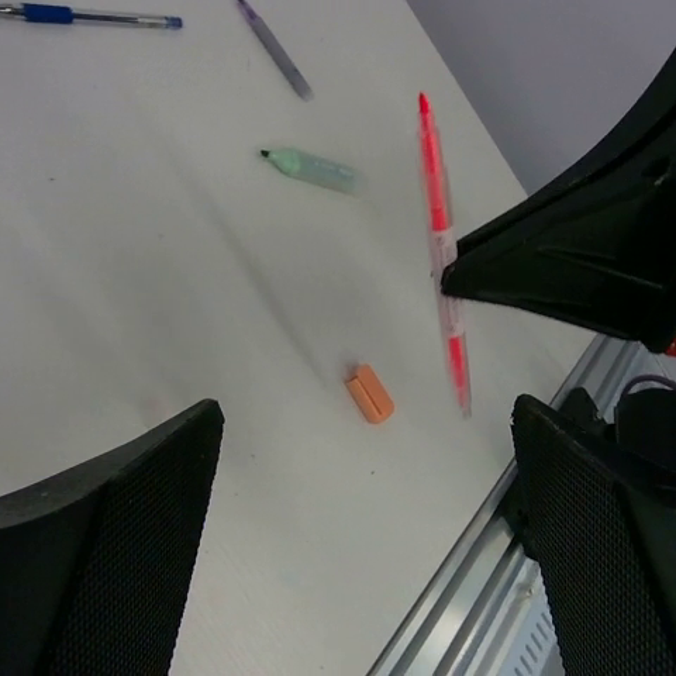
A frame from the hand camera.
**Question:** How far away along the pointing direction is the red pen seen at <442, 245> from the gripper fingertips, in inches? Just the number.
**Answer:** 2.8

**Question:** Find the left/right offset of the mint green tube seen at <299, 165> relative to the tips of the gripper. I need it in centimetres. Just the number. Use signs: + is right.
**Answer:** -5.4

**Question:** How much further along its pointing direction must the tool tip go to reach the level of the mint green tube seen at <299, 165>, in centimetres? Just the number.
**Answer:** 31.4

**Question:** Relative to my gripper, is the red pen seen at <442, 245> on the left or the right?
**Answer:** right

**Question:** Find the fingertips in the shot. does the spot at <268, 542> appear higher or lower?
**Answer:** lower

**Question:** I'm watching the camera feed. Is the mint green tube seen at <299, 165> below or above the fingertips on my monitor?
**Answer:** above

